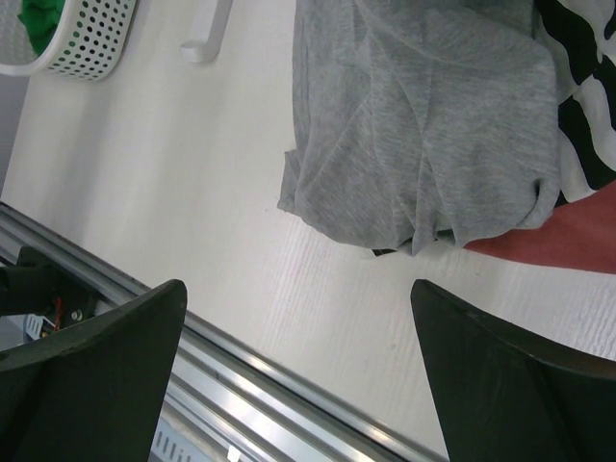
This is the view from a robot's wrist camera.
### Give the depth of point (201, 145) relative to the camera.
0.407 meters, roughly.

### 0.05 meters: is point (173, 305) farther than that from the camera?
yes

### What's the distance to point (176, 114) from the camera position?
Approximately 0.431 meters.

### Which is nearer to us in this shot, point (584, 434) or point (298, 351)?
Closer: point (584, 434)

